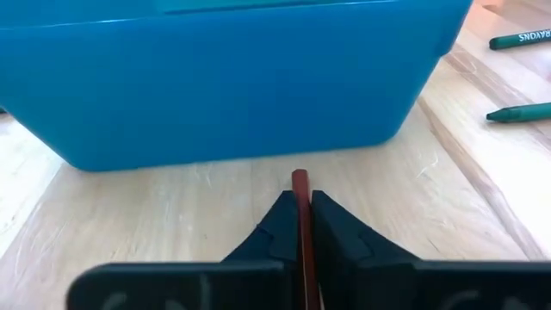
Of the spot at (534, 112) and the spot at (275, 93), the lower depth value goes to the spot at (275, 93).
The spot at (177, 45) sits 102 millimetres from the camera.
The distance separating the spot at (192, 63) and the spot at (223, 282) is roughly 94 millimetres.
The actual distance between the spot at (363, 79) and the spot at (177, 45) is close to 78 millimetres.
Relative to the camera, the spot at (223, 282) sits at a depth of 35 millimetres.
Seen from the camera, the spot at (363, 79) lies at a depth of 122 millimetres.
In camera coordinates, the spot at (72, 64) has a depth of 104 millimetres.
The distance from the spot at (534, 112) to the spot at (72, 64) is 235 millimetres.
